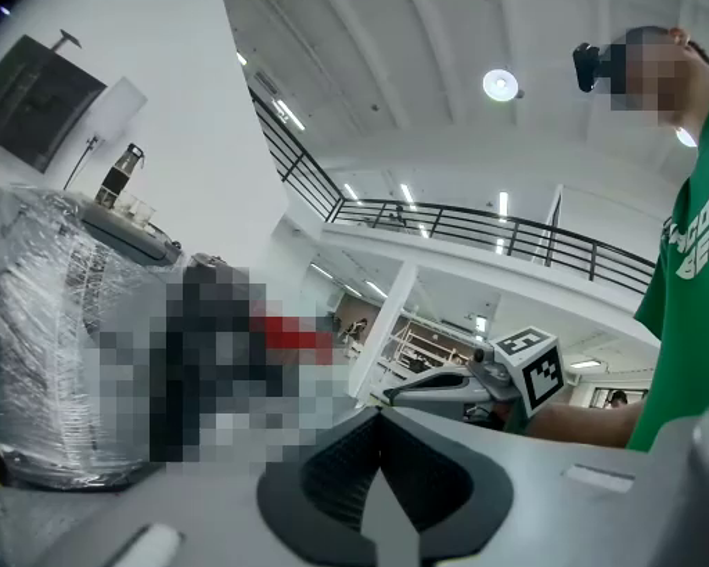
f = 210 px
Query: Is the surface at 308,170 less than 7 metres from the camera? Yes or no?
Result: Yes
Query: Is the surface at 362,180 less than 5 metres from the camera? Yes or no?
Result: No
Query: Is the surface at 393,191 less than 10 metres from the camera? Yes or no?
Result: Yes
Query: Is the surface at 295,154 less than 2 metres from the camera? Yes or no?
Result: No
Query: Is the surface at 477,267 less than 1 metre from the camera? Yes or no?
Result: No
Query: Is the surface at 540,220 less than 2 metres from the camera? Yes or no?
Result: No
